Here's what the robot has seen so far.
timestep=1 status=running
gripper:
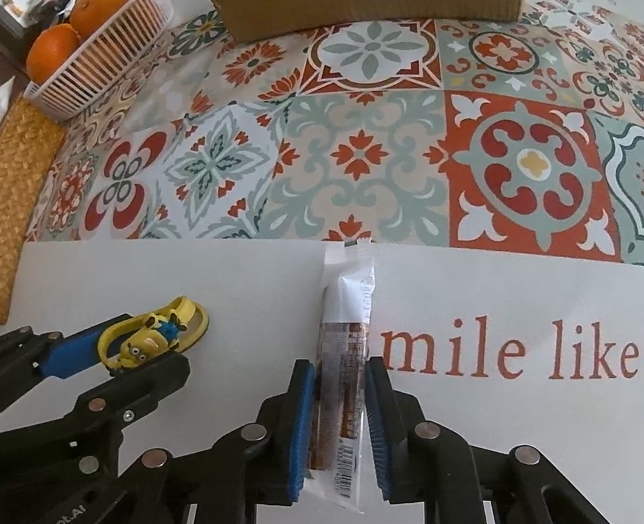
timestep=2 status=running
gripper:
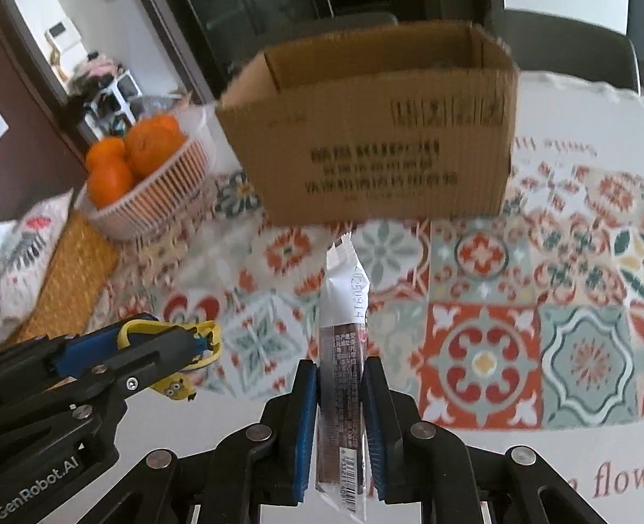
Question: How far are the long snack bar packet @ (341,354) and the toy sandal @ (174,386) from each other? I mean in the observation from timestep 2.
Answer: ~8.4 centimetres.

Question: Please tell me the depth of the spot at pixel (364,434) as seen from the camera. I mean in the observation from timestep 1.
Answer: ~12.1 centimetres.

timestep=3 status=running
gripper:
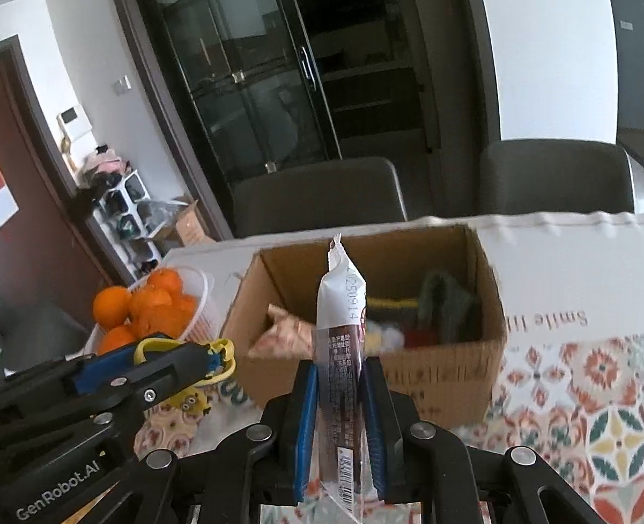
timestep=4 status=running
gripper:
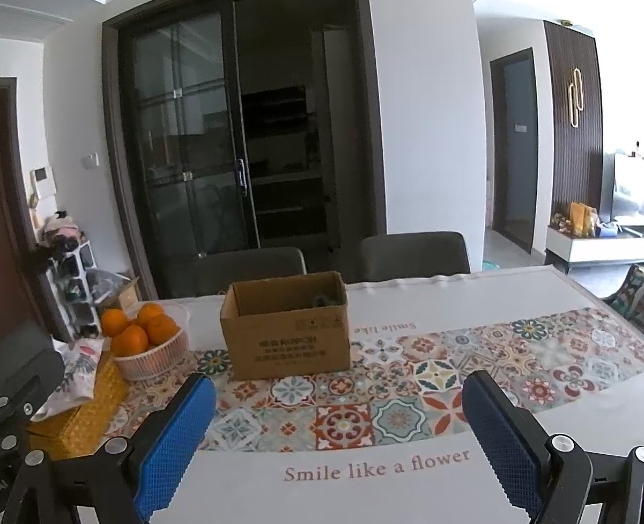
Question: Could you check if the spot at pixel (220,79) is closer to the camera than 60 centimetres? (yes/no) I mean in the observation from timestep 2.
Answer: No.

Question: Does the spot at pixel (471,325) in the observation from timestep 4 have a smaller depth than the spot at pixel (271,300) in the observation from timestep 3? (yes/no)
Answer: No.

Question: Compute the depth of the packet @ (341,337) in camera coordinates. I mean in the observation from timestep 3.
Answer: ~11.2 centimetres.

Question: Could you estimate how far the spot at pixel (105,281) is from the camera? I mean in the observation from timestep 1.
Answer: ~19.2 centimetres.

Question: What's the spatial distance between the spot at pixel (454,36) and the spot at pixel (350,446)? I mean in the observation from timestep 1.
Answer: ~25.3 centimetres.

